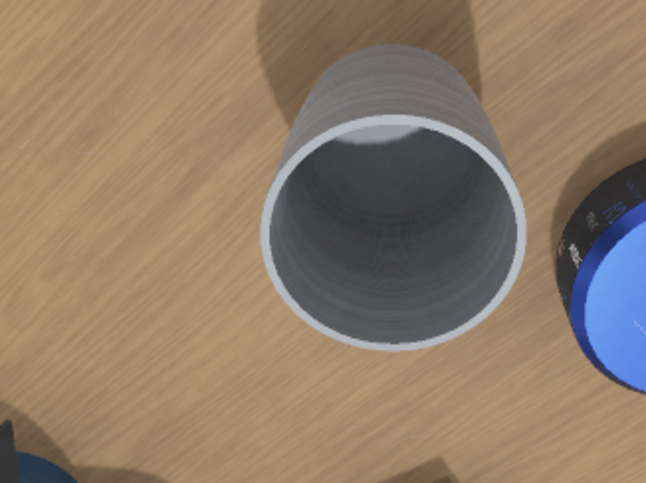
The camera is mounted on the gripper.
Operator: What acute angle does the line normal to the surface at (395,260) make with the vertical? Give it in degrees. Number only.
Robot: 88
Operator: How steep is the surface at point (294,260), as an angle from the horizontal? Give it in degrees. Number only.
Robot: 90
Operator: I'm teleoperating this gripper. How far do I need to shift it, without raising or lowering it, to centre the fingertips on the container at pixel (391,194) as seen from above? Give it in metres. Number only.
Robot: 0.03
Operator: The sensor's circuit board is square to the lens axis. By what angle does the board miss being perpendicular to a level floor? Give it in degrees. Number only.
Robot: 62
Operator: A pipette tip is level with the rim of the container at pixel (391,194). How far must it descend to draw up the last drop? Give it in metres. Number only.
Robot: 0.08
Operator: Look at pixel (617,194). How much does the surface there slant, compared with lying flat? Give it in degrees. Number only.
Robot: 90
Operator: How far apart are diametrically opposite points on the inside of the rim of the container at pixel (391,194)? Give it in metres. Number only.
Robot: 0.06
